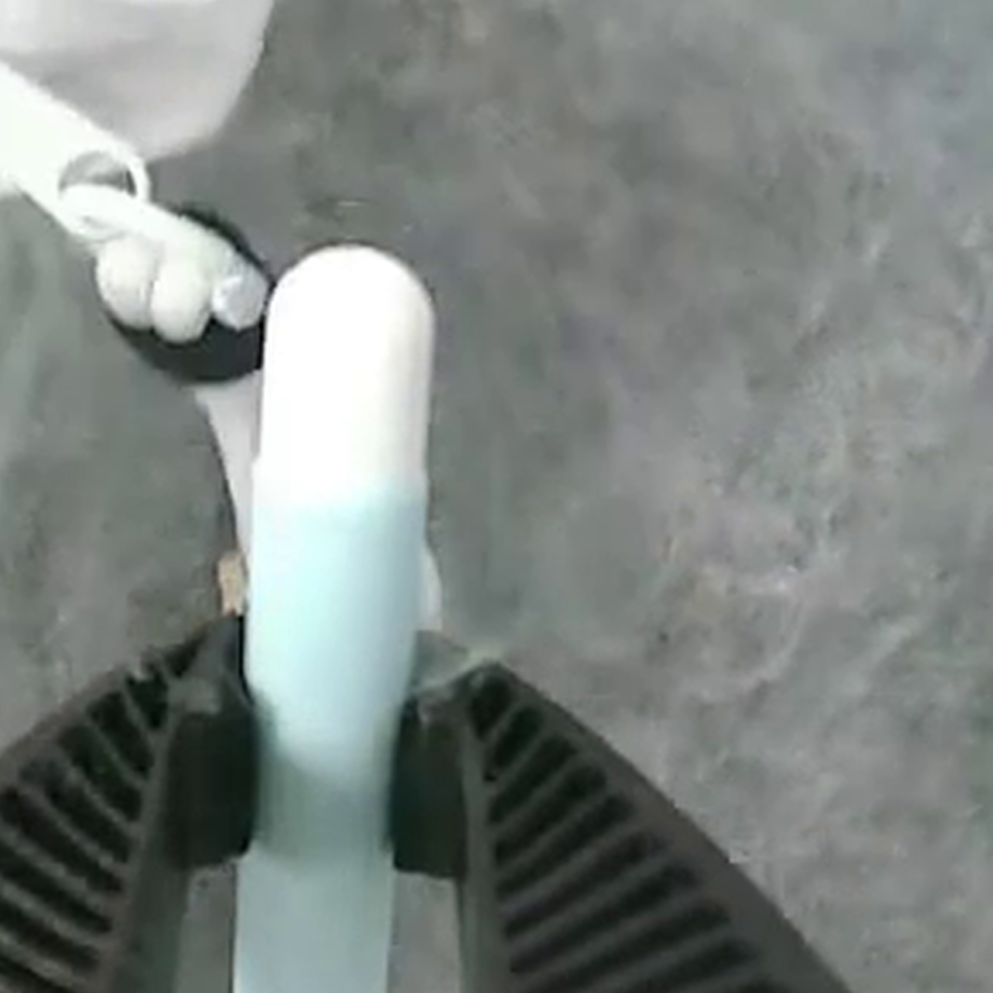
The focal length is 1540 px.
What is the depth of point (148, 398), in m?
0.32
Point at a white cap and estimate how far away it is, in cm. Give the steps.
Location: (350, 306)
Edges: (339, 494), (356, 248)
Apparent size = √((356 - 339)² + (494 - 248)²) = 247 px
Actual size ≈ 2.0 cm
Depth = focal length × actual size / apparent size = 1540 × 2.0 / 247 = 12.5 cm
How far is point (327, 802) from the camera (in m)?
0.13
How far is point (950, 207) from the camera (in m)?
0.32
